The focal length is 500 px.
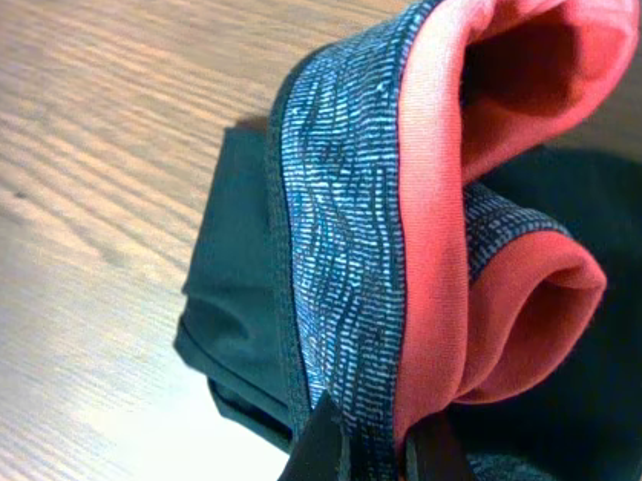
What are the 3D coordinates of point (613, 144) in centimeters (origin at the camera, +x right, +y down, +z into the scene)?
(14.3, -4.7, 22.7)

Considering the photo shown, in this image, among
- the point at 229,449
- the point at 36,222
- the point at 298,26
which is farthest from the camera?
the point at 36,222

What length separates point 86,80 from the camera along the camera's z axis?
331 mm

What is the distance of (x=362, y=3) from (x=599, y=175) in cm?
15.3

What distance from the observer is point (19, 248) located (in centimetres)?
35.7

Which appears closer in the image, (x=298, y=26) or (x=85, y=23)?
(x=298, y=26)

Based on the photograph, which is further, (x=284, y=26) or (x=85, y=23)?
(x=85, y=23)

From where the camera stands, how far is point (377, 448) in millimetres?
75

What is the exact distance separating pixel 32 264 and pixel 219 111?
16.9 cm

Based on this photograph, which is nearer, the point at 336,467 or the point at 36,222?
the point at 336,467

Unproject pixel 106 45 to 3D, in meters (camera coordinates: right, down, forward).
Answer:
(-0.131, -0.121, 0.324)

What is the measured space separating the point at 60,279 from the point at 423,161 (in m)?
0.325

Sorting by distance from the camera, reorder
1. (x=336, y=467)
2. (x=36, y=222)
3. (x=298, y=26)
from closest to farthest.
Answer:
(x=336, y=467), (x=298, y=26), (x=36, y=222)

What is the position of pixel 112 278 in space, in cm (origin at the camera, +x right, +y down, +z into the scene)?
(-13.0, 2.4, 33.3)

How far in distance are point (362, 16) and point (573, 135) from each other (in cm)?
12.8

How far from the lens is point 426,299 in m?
0.083

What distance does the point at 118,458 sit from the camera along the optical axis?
0.340 m

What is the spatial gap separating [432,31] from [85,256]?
1.017ft

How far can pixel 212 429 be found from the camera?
0.314 m

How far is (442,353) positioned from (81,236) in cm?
30.9

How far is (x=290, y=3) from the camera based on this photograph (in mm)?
281

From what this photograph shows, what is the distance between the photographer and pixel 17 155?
352 mm

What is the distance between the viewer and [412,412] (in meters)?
0.081
